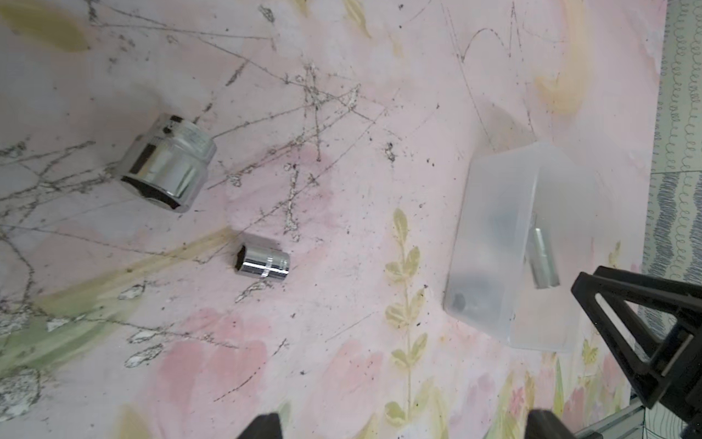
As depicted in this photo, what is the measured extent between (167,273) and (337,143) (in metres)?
0.12

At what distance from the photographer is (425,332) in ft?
0.97

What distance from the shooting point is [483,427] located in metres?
0.34

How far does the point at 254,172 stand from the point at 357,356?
13.6cm

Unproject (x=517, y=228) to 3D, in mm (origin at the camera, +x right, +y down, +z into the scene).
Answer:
(122, 6, 254)

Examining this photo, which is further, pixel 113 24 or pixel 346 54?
pixel 346 54

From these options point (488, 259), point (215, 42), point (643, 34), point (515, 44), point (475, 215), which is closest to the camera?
point (215, 42)

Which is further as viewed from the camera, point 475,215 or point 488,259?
point 475,215

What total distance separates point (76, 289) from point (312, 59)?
164mm

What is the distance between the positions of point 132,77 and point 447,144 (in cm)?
21.4

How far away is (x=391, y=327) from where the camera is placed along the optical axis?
0.28m

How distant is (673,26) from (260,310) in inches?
34.90

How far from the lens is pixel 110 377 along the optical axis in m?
0.19

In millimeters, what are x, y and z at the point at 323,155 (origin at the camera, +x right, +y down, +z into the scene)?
(-16, -38, 242)

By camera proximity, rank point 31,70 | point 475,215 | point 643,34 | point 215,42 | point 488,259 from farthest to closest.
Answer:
point 643,34, point 475,215, point 488,259, point 215,42, point 31,70

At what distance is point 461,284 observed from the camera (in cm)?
29.1

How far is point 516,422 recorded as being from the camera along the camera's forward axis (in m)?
0.38

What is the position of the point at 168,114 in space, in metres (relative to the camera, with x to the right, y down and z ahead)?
(-0.080, -0.044, 0.179)

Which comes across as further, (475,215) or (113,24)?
(475,215)

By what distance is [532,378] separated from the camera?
39.0 cm

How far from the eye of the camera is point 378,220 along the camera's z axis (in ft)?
0.88

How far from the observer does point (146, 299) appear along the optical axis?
0.19m

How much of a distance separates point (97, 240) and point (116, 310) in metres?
0.03
